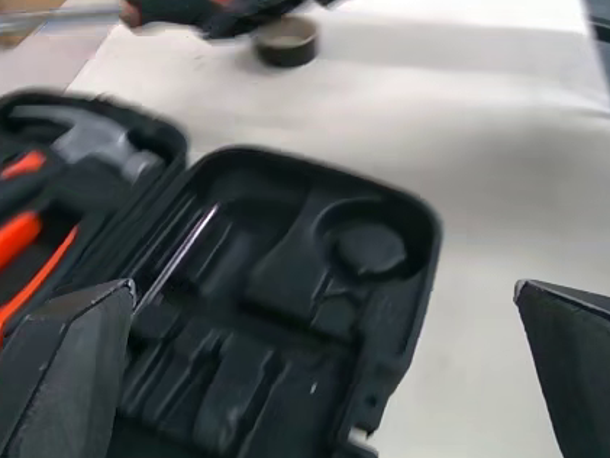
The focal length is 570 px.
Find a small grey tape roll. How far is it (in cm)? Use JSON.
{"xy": [289, 44], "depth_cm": 40.9}
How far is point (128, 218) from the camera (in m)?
0.285
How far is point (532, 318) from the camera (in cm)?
10.0
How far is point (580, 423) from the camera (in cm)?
8.3
